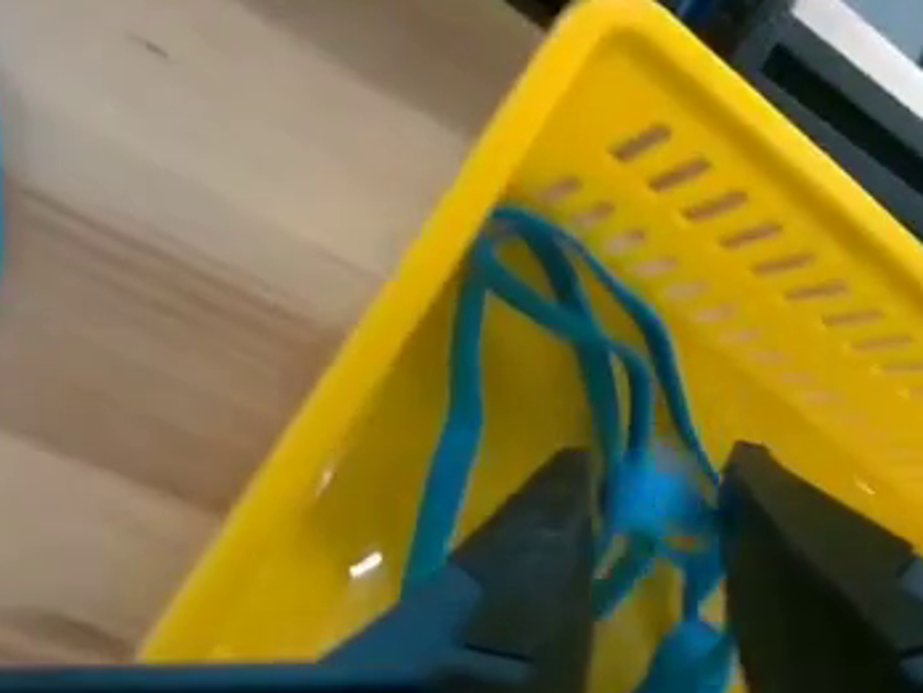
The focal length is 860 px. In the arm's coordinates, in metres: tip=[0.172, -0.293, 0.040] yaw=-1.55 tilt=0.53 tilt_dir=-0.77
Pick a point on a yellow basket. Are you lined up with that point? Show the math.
Yellow basket: pixel (855, 365)
Where the gripper would land: (544, 440)
Offset right in the image ≈ 0.045 m
Offset up in the image ≈ 0.014 m
Image right, in the arm's axes = (cos(yaw), sin(yaw)) = (cos(-1.55), sin(-1.55)) = (0.021, -1.000)
Image up, in the arm's axes = (-sin(yaw), cos(yaw)) = (1.000, 0.021)
Move = offset right · image right + offset up · image up = 0.045 · (0.021, -1.000) + 0.014 · (1.000, 0.021) = (0.015, -0.045) m
Goal = tip + move = (0.172, -0.293) + (0.015, -0.045) = (0.187, -0.338) m
Length of the move = √(0.015² + (-0.045)²) = 0.047 m
Lined up (within 0.02 m)? 0.047 ≥ 0.02, so no
